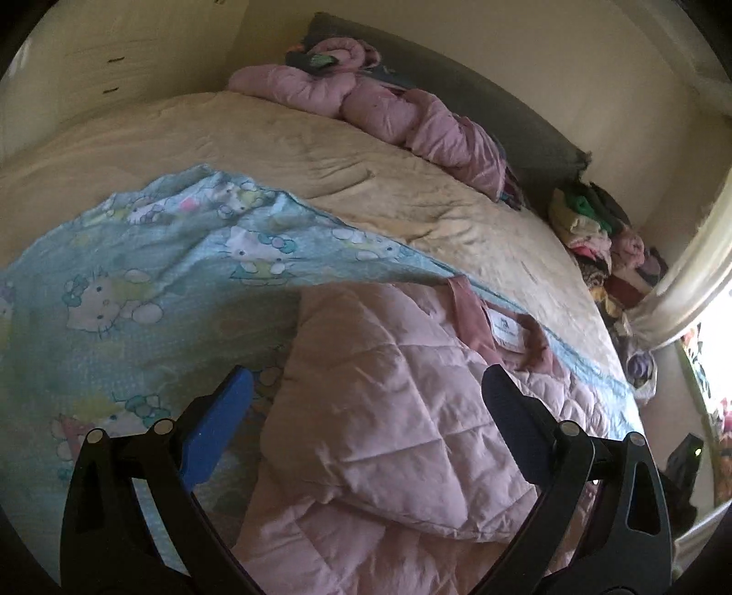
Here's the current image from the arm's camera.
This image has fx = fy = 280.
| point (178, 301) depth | 0.24 m |
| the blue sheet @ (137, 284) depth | 0.23 m |
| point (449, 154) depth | 1.06 m |
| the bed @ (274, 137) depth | 0.68 m |
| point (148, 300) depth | 0.23 m |
